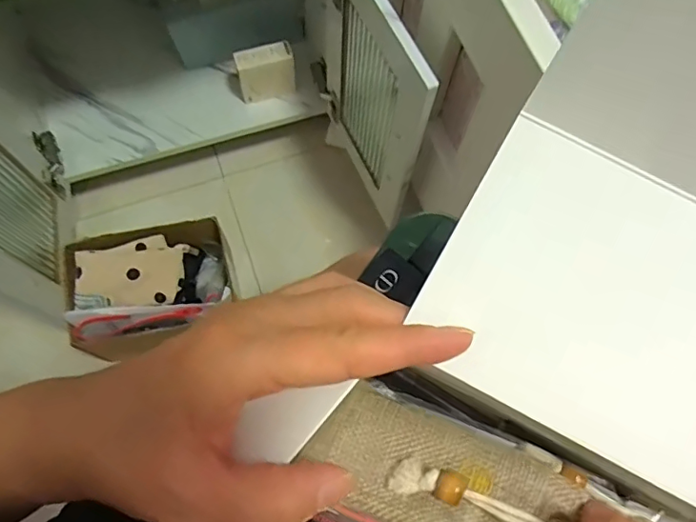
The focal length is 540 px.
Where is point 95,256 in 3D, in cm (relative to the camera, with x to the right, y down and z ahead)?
(-33.3, -0.6, 71.0)

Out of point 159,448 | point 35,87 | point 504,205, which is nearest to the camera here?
point 159,448

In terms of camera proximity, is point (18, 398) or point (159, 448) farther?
point (18, 398)

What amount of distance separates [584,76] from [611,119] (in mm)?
19

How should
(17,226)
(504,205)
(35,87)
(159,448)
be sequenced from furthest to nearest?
1. (35,87)
2. (17,226)
3. (504,205)
4. (159,448)

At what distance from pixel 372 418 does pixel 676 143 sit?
6.16 inches

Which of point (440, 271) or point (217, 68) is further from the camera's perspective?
point (217, 68)

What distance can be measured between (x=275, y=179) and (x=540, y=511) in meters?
0.773

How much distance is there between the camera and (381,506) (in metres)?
0.213

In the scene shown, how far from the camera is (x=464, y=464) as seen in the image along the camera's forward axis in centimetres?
22.2

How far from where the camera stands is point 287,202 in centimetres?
94.8

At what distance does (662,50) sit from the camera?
160 mm

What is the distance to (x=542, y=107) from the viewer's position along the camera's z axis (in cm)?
18.2

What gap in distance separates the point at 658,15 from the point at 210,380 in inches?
6.89

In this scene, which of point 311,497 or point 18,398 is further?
point 18,398

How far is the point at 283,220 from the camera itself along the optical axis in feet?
3.148

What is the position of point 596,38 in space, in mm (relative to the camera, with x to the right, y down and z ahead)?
(75, -67, 162)

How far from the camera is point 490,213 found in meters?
0.197

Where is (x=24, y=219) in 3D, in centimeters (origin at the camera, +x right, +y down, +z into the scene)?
(-41.3, -5.3, 68.8)

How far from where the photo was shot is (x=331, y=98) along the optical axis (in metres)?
0.787

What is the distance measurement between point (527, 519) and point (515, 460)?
0.86 inches

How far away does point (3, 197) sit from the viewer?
0.631m

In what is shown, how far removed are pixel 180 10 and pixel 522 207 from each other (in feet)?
2.309
